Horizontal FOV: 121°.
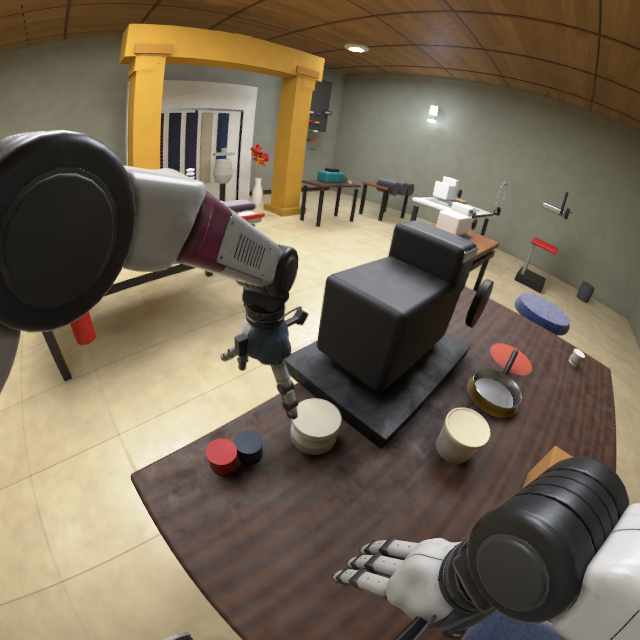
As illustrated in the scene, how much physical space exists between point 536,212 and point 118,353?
6.62m

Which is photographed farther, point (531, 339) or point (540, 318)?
point (540, 318)

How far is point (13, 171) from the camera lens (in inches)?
2.42

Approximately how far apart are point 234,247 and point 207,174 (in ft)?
18.73

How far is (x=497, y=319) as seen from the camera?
1.20 m

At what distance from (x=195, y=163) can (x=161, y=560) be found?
558.8 centimetres

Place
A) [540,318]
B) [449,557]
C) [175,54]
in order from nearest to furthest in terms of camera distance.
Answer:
[449,557]
[540,318]
[175,54]

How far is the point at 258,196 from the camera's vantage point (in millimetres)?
5268

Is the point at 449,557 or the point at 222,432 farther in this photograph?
the point at 222,432

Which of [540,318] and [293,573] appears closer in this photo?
[293,573]

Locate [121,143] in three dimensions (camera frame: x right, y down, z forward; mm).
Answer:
(-3408, -3030, 3820)

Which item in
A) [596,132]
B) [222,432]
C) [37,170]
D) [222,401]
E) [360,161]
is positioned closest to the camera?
[37,170]

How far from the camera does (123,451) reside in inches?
47.49

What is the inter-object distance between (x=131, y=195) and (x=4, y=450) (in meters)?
2.02

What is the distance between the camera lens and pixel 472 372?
2.885 ft

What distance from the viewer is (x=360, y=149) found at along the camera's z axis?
6.85 meters

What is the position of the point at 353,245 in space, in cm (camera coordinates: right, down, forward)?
(45.9, -102.0, 406.4)

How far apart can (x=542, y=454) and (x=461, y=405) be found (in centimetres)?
28.4

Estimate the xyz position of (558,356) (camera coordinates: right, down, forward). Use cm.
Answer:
(101.6, 15.5, 101.1)

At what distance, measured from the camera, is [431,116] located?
527.4cm

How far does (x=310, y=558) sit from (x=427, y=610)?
355 mm

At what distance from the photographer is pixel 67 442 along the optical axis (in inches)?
44.73

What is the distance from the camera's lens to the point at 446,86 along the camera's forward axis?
15.490 feet
